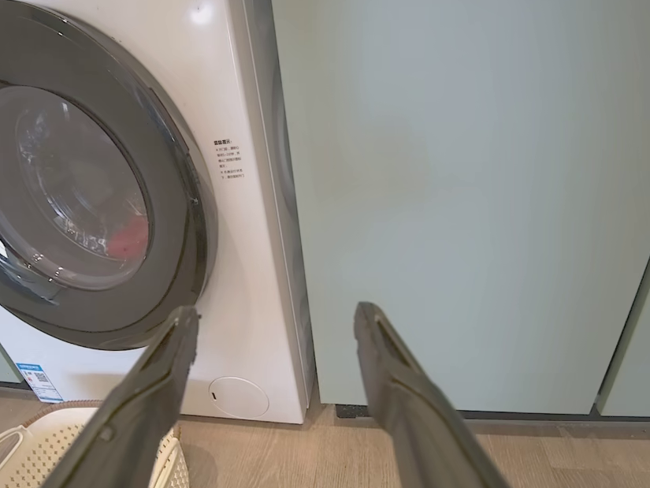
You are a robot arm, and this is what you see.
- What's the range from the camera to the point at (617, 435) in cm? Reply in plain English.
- Its depth is about 67.8 centimetres.
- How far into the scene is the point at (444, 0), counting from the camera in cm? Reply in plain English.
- 37.8 centimetres from the camera.
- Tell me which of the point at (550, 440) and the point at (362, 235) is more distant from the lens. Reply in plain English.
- Probably the point at (550, 440).
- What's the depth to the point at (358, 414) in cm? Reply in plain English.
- Close to 69.7 centimetres.
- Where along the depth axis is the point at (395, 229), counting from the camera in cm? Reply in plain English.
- 48.9 centimetres or so.
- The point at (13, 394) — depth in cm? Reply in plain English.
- Maybe 83.1 centimetres.
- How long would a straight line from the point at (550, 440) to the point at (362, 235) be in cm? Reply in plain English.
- 50.3 centimetres or so.
